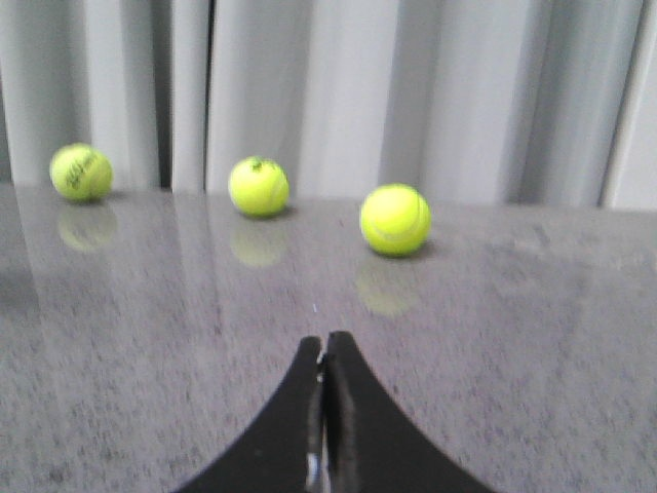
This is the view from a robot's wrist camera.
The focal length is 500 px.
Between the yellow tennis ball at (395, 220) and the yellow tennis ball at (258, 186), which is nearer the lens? The yellow tennis ball at (395, 220).
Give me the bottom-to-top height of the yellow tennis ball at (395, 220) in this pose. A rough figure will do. 6cm.
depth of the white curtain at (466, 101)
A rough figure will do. 63cm.
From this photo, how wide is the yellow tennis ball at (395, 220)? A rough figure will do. 6cm.
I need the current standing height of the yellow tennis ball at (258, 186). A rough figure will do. 6cm.
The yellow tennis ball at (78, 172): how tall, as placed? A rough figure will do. 6cm.
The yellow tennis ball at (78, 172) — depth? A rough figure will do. 57cm.
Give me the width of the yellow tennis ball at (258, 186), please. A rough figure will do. 6cm.
